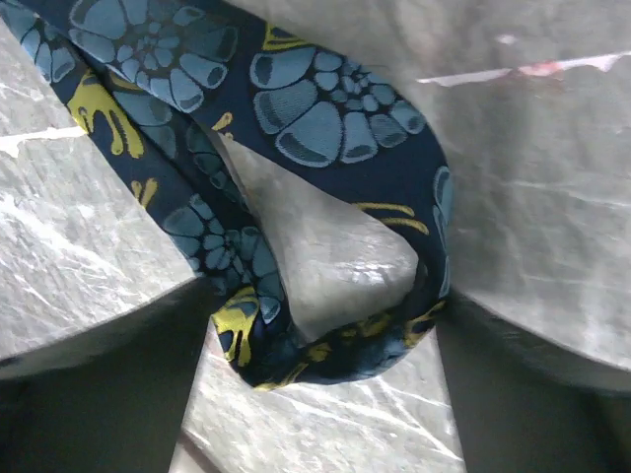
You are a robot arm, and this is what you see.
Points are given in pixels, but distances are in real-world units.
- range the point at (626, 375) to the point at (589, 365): 6 mm
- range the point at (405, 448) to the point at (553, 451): 151 mm
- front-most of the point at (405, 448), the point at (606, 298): the point at (606, 298)
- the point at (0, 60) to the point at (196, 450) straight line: 236 mm
